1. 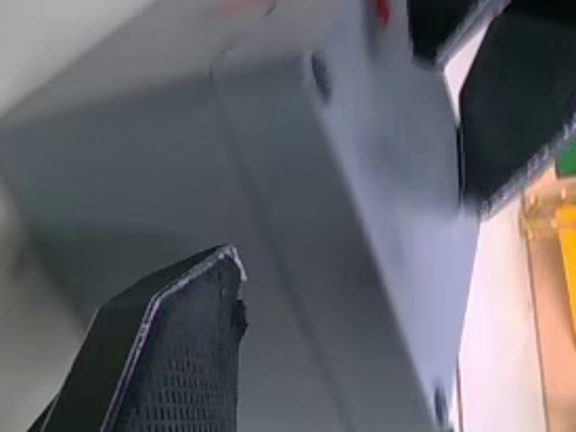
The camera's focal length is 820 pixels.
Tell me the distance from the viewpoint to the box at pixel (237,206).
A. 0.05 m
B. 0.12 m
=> B. 0.12 m
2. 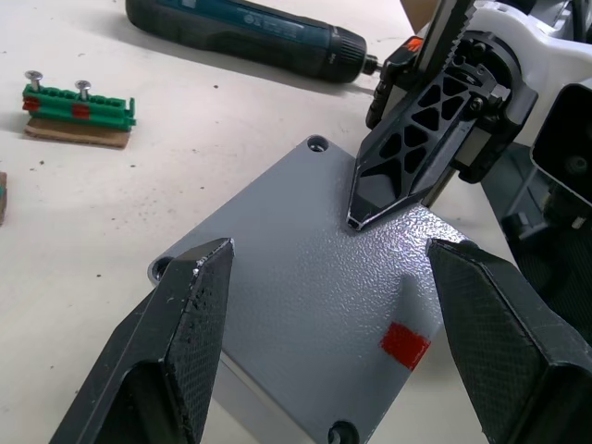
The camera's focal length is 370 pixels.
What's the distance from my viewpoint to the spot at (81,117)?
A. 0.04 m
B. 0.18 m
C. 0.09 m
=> B. 0.18 m
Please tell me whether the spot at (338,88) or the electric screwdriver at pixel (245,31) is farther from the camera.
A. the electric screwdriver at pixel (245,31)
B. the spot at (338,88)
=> B. the spot at (338,88)
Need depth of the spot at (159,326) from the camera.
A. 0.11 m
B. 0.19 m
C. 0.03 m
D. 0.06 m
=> D. 0.06 m
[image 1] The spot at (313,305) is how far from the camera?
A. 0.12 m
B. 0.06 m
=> A. 0.12 m
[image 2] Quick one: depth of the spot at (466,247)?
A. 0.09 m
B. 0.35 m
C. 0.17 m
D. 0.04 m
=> A. 0.09 m
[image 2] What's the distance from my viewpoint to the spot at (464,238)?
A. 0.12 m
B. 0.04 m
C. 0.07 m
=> A. 0.12 m
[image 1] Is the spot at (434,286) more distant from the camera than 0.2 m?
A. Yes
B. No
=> B. No
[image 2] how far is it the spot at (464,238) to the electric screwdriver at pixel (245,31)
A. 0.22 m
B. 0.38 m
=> A. 0.22 m
